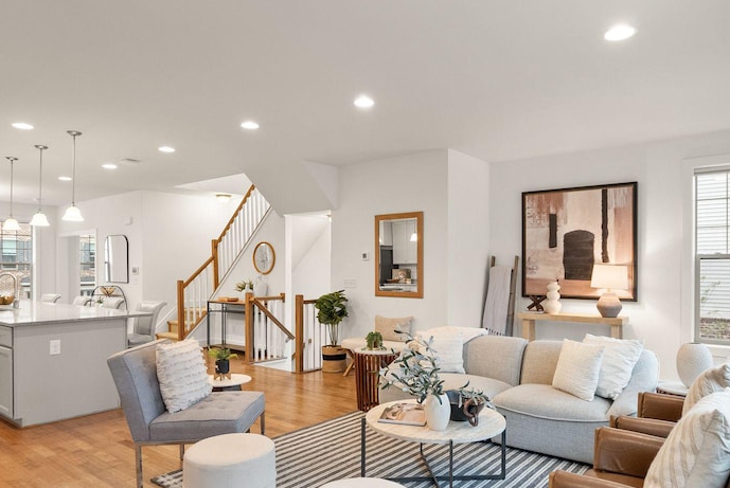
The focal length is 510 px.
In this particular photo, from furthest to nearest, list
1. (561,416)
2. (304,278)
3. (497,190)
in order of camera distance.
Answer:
(304,278) > (497,190) > (561,416)

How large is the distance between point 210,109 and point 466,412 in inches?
127

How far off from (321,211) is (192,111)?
2841 mm

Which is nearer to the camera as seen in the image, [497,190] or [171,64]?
[171,64]

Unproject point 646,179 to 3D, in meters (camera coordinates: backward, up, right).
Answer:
(-5.45, 0.69, 3.04)

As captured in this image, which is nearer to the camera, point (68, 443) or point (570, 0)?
point (570, 0)

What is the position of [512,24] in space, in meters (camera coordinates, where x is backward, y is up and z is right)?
(-2.87, 1.20, 0.82)

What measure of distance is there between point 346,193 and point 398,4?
4.18 metres

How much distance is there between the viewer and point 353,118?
15.4 feet

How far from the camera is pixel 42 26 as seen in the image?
9.83 feet

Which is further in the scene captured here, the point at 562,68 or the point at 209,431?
the point at 562,68

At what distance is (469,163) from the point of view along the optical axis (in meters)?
6.24

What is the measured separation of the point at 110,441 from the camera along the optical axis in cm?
399

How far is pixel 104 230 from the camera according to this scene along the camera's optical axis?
401 inches

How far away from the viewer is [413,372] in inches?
115

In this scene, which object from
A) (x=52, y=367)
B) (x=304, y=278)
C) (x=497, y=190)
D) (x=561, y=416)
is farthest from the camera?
(x=304, y=278)

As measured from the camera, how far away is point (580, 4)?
8.67 ft

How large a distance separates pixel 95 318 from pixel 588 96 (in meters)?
4.66

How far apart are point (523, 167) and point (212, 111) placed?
12.3 feet

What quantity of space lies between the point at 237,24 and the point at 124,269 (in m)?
7.86

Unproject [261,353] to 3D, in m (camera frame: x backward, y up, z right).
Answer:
(-7.79, -1.67, -1.56)

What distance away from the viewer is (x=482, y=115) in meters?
4.56

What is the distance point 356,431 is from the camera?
13.7ft
